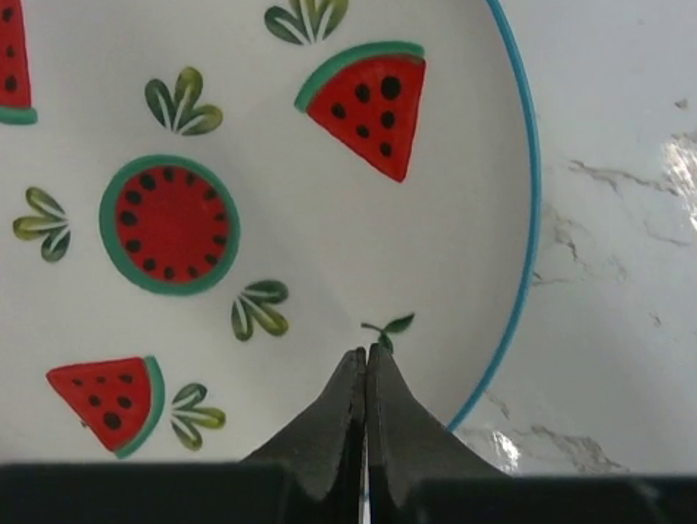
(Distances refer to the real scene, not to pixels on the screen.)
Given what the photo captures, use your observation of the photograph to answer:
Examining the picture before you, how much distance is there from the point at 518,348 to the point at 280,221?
0.081 m

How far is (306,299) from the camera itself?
17.1 cm

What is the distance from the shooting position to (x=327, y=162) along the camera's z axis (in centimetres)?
16.1

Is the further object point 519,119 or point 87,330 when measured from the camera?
point 87,330

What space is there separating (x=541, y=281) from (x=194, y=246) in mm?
103

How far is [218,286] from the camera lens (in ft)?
0.569

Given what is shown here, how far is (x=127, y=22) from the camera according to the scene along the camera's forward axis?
0.160 meters

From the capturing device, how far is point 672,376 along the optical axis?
170 mm

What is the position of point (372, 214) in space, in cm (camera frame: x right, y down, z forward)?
(0.7, -1.3, 16.3)

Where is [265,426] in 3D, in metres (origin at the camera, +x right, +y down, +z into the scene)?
(-0.026, 0.052, 0.182)

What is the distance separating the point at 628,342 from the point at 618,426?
0.028m

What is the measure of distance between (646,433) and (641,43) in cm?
11.6

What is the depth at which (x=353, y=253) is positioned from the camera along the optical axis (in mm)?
166

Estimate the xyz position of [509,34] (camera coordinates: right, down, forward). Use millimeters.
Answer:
(41, -58, 147)

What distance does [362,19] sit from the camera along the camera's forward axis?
15.1 centimetres

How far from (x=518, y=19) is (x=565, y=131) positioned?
3.3 centimetres

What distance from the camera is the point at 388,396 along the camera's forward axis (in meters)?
0.104

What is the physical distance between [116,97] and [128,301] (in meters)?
0.059

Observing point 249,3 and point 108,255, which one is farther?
point 108,255

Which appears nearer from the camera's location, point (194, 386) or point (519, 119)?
point (519, 119)

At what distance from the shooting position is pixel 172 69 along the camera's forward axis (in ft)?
0.528
